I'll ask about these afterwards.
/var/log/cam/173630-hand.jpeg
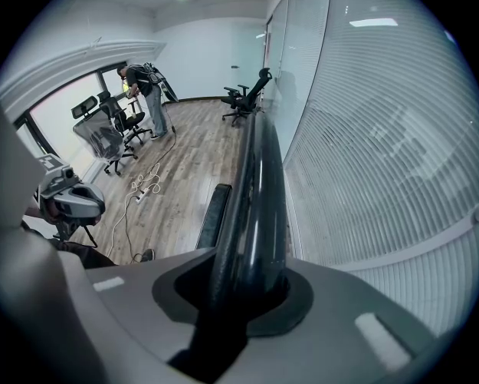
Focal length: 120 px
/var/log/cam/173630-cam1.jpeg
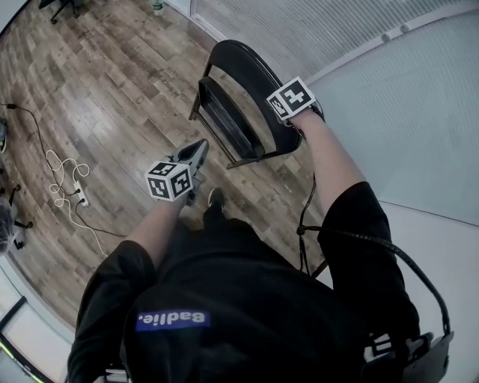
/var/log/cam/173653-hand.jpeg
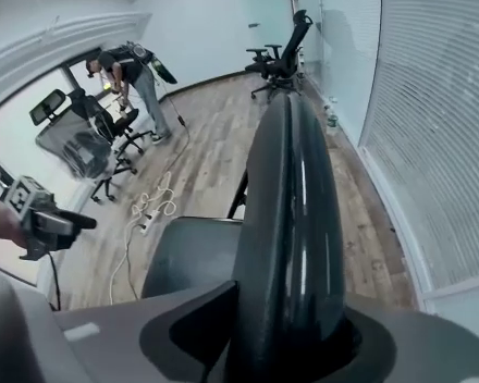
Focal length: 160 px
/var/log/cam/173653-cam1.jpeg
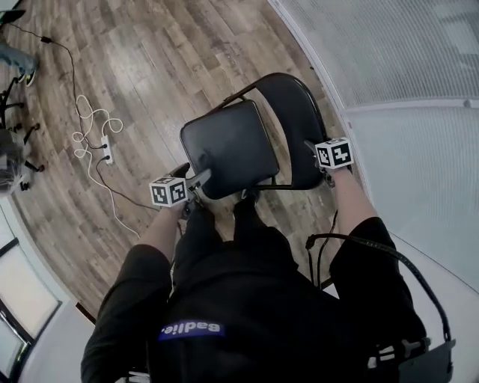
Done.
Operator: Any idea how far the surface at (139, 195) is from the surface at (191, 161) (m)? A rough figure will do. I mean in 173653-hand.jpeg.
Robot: Roughly 0.6 m.
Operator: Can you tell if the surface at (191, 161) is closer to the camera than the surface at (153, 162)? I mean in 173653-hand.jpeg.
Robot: Yes.
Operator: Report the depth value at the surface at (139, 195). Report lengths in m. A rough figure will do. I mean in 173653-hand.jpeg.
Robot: Roughly 1.6 m.
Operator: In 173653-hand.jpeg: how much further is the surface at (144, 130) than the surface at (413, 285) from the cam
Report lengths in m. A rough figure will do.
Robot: Roughly 2.5 m.
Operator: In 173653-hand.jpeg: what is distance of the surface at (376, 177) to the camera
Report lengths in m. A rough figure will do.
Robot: Roughly 0.9 m.
